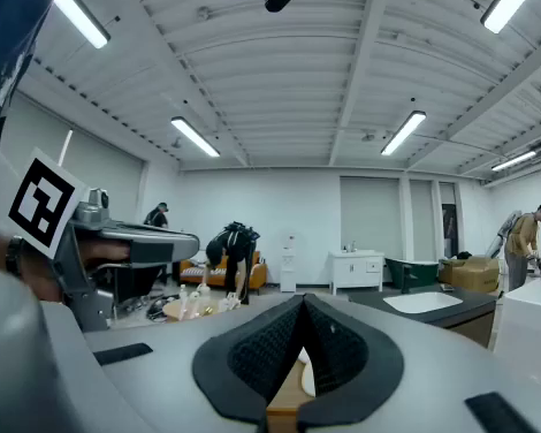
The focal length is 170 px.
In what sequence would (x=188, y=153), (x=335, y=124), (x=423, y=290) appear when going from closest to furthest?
(x=423, y=290)
(x=335, y=124)
(x=188, y=153)

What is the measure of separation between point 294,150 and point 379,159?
1933mm

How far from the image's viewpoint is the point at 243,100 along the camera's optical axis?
7.009ft

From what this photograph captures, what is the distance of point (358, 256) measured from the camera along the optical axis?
9.671 feet

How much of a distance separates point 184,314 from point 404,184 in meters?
4.581

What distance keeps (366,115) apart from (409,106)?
24.31 inches

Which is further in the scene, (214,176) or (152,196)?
(214,176)

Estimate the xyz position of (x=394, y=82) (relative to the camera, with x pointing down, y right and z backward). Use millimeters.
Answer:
(-1540, 1322, -1352)

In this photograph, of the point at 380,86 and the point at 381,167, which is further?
the point at 381,167

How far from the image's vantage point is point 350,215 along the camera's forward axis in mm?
3556

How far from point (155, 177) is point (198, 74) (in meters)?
2.752

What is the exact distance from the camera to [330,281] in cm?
335.8

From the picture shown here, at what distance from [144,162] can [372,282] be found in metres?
5.365

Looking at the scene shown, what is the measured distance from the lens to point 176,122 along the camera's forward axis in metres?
2.070

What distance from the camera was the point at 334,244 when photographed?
3470 mm

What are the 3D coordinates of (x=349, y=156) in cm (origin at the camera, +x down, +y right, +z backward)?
(-132.9, 167.9, -340.8)

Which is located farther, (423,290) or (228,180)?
(228,180)

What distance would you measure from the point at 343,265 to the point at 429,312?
2555mm

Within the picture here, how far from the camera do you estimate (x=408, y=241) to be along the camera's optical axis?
10.322 feet

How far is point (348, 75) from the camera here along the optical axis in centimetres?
146.9

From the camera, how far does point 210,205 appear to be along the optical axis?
4128 millimetres

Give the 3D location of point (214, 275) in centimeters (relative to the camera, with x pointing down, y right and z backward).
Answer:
(113.1, -109.3, -329.6)

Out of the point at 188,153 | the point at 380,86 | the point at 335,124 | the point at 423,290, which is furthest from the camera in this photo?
the point at 188,153
